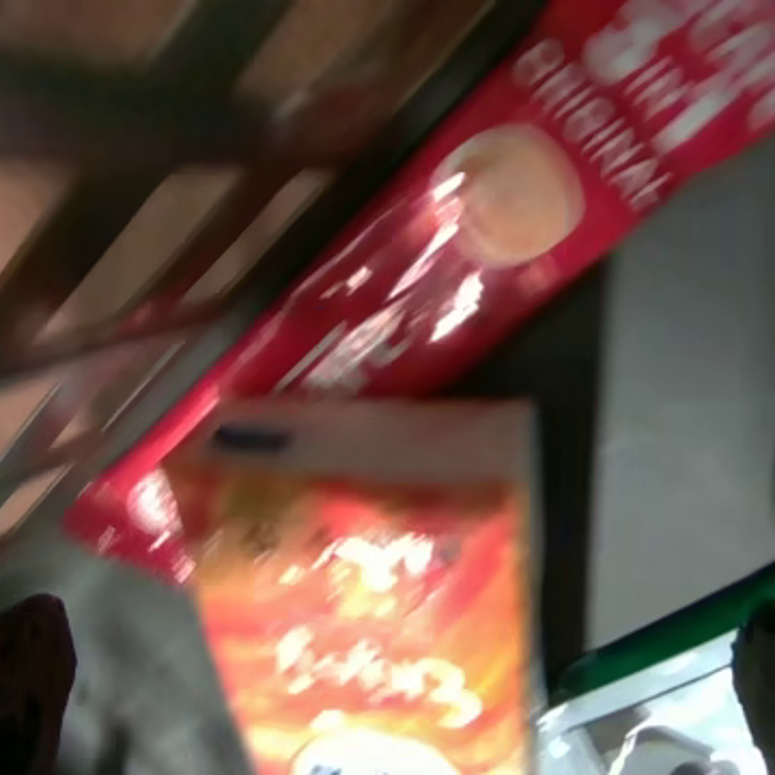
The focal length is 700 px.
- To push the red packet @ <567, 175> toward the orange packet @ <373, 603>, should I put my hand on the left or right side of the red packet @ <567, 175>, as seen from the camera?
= right
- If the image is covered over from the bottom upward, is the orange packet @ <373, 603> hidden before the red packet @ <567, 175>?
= yes
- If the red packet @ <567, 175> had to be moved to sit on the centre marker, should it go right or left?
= left
